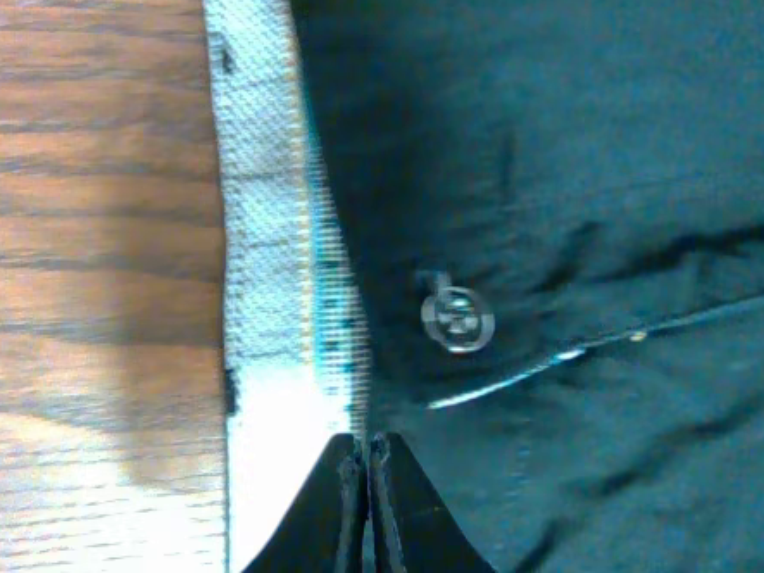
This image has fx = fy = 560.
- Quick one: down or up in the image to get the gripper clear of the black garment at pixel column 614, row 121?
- Down.
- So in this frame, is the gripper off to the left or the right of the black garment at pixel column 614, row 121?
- Left.
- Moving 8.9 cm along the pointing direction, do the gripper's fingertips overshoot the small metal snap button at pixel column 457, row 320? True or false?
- True.
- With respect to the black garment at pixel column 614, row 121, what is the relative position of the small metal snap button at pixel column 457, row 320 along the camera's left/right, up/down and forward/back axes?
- Left by 4.3 cm, down by 5.0 cm and back by 1.2 cm.
